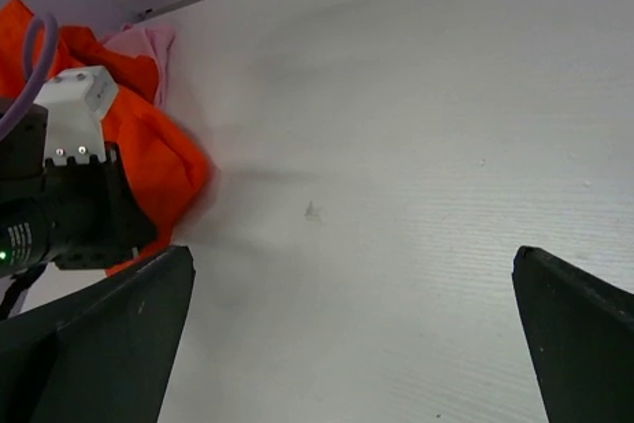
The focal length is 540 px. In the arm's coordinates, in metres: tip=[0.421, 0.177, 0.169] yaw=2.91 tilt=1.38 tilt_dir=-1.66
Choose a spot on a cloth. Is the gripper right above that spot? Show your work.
Cloth: at (167, 170)
Where the gripper would land: (559, 347)
Gap right in the picture ≈ -0.322 m
Gap up in the picture ≈ 0.194 m
Picture right, in the arm's axes = (cos(yaw), sin(yaw)) = (cos(2.91), sin(2.91)) = (-0.973, 0.230)
Picture up, in the arm's axes = (-sin(yaw), cos(yaw)) = (-0.230, -0.973)
Move = gap right * picture right + gap up * picture up = -0.322 * (-0.973, 0.230) + 0.194 * (-0.230, -0.973) = (0.269, -0.263) m
New position = tip + move = (0.421, 0.177) + (0.269, -0.263) = (0.690, -0.086) m
Distance to move = sqrt(0.269^2 + (-0.263)^2) = 0.376 m
Lined up (within 0.02 m)? 0.376 >= 0.02, so no
